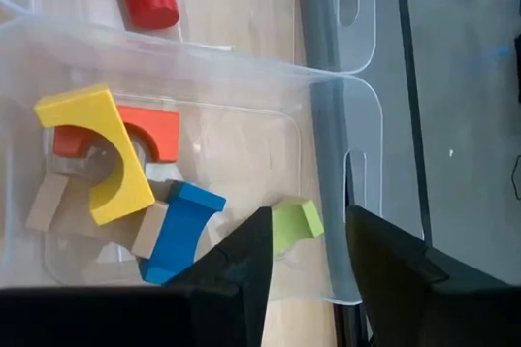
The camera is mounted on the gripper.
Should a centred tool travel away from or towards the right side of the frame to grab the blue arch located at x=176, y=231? away from
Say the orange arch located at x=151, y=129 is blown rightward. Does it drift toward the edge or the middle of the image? the middle
